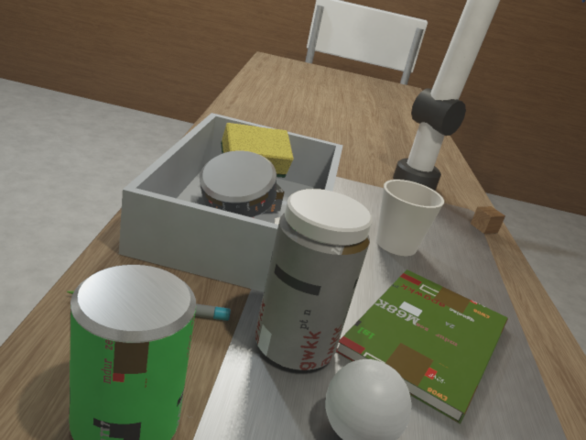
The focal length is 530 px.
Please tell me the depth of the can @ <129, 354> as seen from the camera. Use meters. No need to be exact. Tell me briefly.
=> That's 0.30 m.
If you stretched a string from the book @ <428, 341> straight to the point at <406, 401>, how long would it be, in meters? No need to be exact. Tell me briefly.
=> My estimate is 0.14 m.
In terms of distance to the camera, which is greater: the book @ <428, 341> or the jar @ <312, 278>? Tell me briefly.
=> I'd go with the book.
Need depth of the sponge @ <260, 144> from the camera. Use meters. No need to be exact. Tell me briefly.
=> 0.69 m or so.
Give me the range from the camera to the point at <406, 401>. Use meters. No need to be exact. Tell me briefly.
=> That's 0.37 m.
